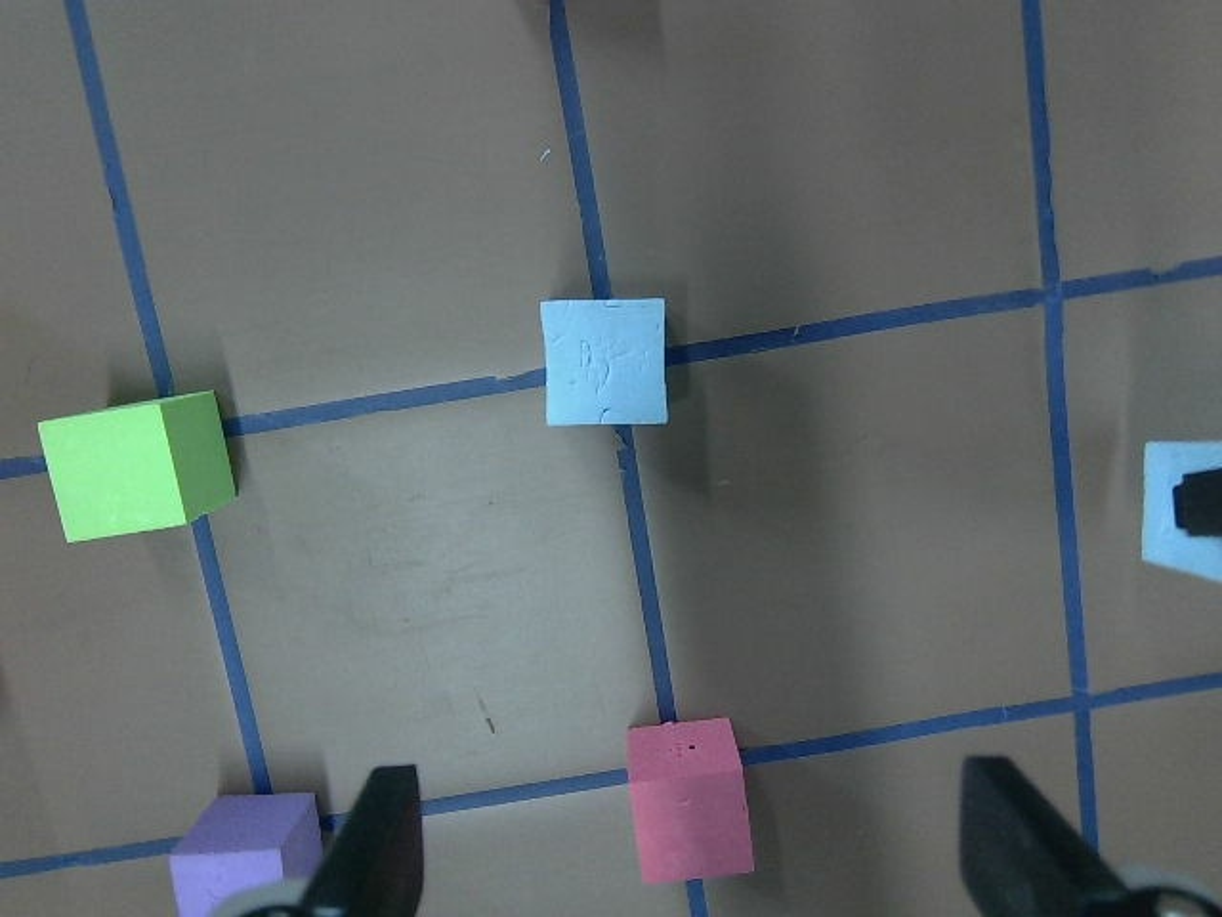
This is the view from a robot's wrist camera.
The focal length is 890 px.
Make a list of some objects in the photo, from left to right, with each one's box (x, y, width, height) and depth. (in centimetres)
green block: [38, 392, 197, 151]; 42.5 cm
purple block: [170, 793, 153, 124]; 47.2 cm
light blue block: [540, 298, 128, 128]; 42.3 cm
pink block: [628, 718, 126, 167]; 46.2 cm
light blue block: [1142, 441, 80, 142]; 41.1 cm

